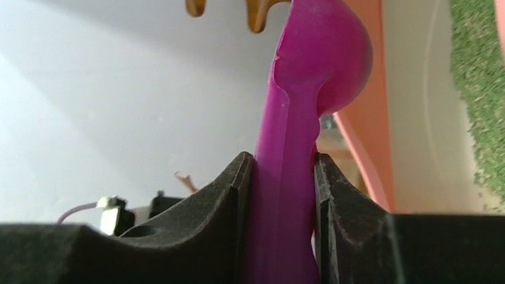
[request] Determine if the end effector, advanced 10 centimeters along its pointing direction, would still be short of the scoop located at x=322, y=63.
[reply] Nope
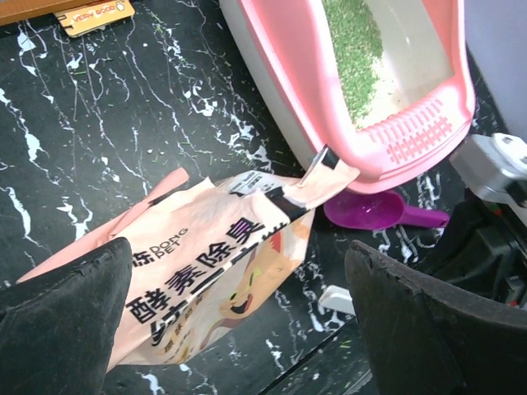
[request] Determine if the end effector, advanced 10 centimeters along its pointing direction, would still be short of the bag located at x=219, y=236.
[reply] Nope
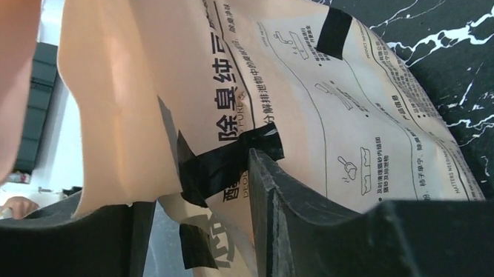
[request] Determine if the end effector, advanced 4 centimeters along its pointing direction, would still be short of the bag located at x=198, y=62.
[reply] Nope
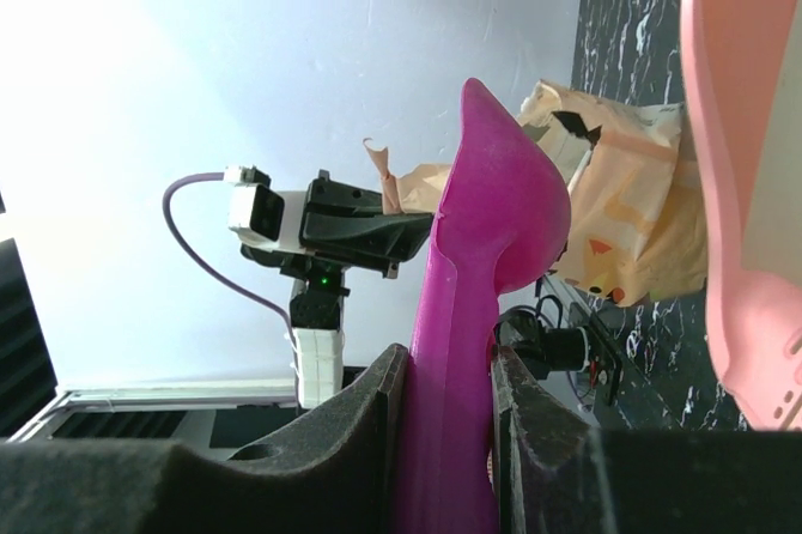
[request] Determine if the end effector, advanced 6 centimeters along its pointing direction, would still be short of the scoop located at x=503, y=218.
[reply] Nope
